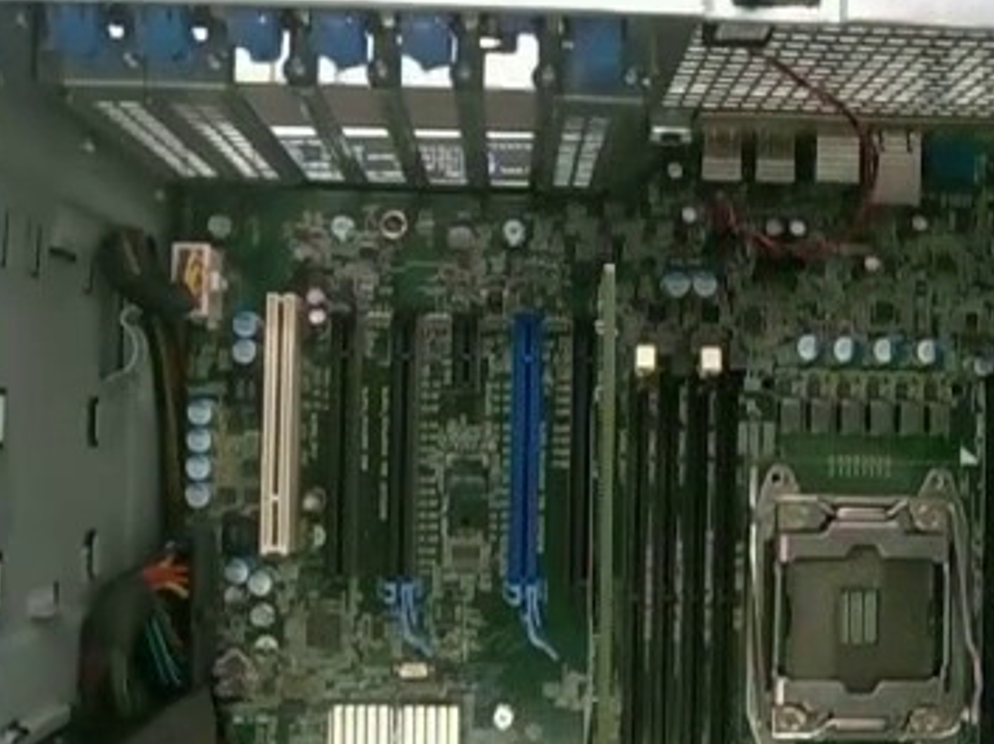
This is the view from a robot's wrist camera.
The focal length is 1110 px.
Q1. Is the square silver processor at (863,655)'s width bigger than 5 centimetres? (Y/N)
A1. Y.

Q2. What depth does the camera see the square silver processor at (863,655) at? A rough figure will do.
A2. Approximately 38 centimetres.

